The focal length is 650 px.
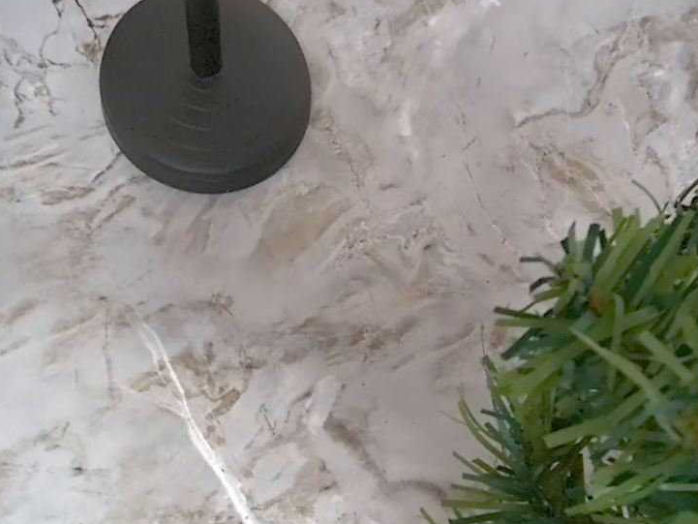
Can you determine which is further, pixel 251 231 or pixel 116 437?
pixel 251 231

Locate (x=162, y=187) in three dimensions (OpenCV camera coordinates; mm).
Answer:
(-101, -34, 355)

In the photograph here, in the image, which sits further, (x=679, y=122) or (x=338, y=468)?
(x=679, y=122)

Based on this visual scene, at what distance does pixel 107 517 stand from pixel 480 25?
34.1 cm

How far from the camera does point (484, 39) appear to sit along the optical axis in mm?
429

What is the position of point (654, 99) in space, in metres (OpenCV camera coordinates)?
(0.184, -0.087, 0.434)

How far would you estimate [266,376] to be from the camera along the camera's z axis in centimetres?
32.4

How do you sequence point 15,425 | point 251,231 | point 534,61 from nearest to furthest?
point 15,425 → point 251,231 → point 534,61

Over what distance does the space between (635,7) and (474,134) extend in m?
0.14

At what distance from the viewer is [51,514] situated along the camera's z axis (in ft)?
0.92

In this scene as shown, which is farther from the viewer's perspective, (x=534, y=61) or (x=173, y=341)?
(x=534, y=61)

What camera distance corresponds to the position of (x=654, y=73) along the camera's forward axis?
0.44m

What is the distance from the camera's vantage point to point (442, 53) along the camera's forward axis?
420mm

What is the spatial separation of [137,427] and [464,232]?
20.1 centimetres

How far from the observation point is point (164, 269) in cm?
33.7

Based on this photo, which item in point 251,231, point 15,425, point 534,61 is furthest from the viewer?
point 534,61

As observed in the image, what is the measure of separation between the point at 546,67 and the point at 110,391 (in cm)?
31.1

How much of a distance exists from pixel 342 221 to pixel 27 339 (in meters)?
0.17

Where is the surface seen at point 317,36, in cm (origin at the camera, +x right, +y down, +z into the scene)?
(-2.0, -11.8, 40.9)

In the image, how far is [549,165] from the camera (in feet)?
1.32

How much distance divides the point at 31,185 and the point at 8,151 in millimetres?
23

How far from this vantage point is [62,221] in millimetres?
339

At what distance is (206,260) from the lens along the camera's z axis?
13.52 inches
